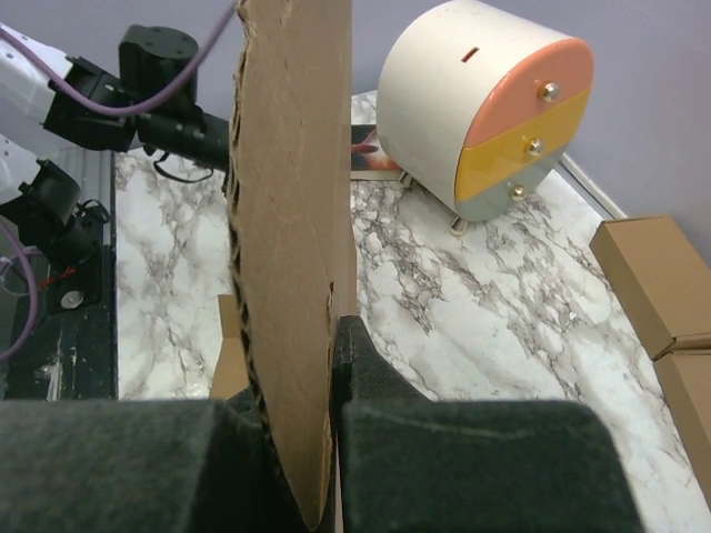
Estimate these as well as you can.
Operator: The cream drum at (x=478, y=111) or the spot at pixel (x=616, y=91): which one is nearer the camera? Answer in a sentence.
Robot: The cream drum at (x=478, y=111) is closer.
Operator: is the spot at pixel (x=39, y=23) further away than 10 inches from cam
True or false?
Robot: True.
Operator: What's the camera's distance to the spot at pixel (x=399, y=23)? Tell me briefly.
Robot: About 33.4 inches from the camera.
